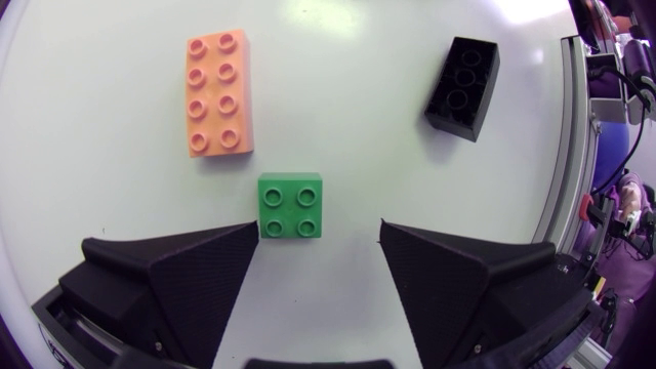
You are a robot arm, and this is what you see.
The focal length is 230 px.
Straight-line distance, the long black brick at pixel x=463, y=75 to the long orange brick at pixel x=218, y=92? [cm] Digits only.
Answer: 13.5
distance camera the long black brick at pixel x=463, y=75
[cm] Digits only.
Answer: 11.0
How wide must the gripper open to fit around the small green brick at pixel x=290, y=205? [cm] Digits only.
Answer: 3.1
